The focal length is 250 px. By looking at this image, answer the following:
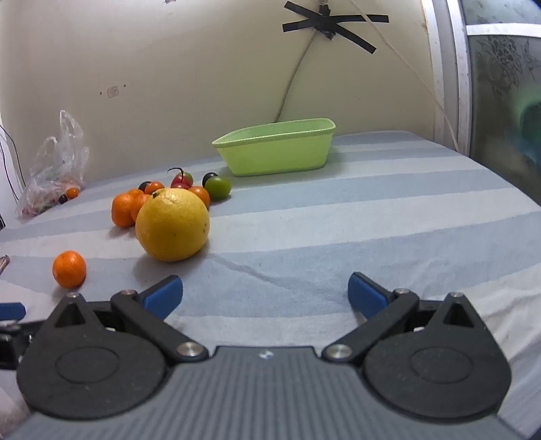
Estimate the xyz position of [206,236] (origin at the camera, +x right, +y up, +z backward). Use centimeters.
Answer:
(-4.7, -1.4, -19.9)

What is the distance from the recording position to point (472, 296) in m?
0.11

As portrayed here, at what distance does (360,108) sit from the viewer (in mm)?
468

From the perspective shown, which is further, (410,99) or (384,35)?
(410,99)

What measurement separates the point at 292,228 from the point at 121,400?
18.5 centimetres

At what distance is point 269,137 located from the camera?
29.1 centimetres

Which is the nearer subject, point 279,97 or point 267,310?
point 267,310

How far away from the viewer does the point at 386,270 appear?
147 mm

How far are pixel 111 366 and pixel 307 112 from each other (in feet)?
1.71

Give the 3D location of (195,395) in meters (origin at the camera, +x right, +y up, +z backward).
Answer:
(-0.014, -0.036, -0.041)

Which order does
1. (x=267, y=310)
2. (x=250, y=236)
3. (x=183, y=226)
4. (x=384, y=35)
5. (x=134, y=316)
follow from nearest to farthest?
(x=134, y=316), (x=267, y=310), (x=183, y=226), (x=250, y=236), (x=384, y=35)

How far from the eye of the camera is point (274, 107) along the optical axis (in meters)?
0.48

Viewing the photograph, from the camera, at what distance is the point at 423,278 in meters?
0.13

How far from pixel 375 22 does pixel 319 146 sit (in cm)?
36.0

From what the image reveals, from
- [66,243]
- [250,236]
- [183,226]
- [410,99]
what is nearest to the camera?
[183,226]

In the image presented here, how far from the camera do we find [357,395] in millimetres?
40

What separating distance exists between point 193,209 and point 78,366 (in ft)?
0.50

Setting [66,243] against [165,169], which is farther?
[165,169]

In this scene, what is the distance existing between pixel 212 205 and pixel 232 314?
0.16 meters

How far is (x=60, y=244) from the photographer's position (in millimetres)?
266

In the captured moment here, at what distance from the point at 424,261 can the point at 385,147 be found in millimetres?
288

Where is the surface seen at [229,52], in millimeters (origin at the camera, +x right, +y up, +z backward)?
(-73, 333, -423)

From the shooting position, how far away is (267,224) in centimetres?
22.2
